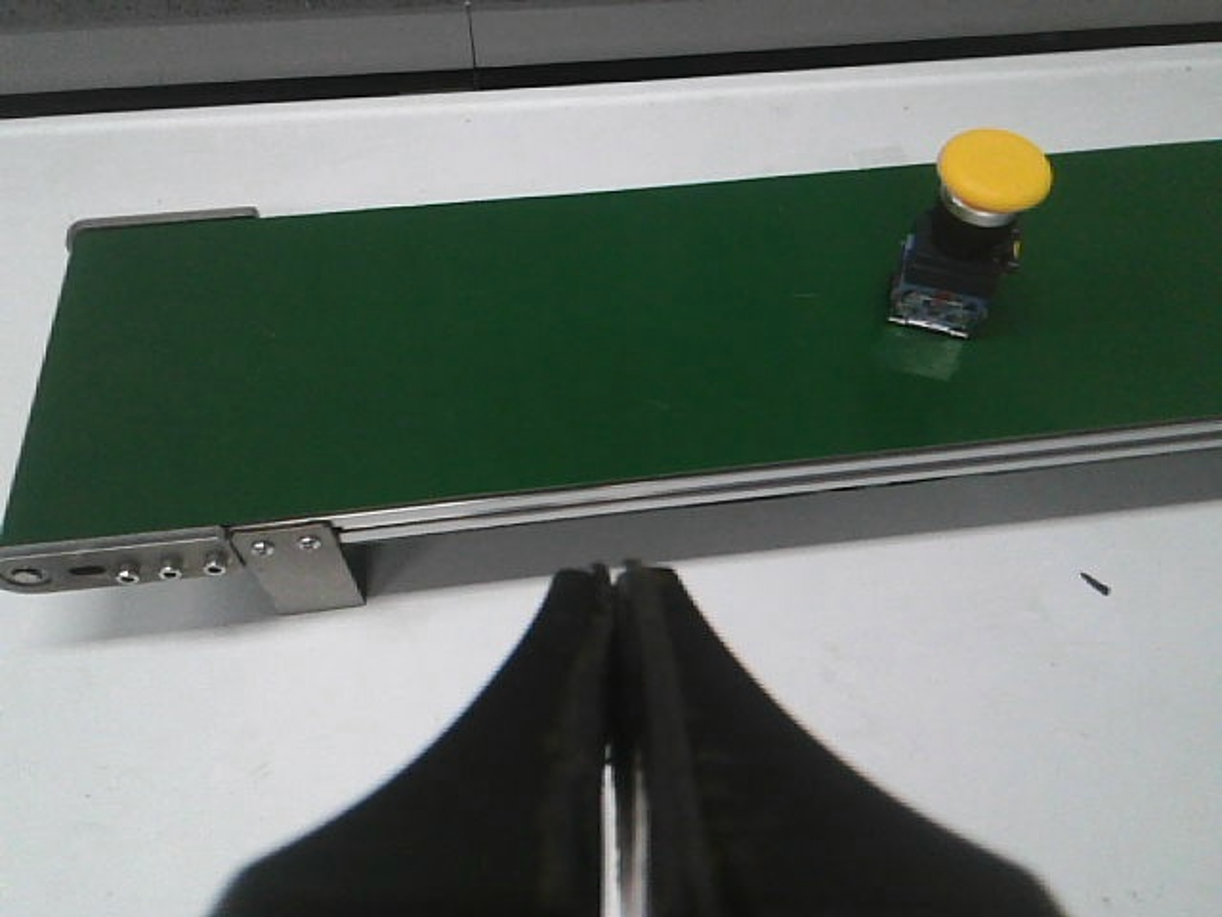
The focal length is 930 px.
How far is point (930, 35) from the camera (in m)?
0.581
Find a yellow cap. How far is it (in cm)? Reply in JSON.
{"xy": [995, 170], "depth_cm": 32.5}
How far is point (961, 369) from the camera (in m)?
0.361
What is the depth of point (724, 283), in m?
0.385
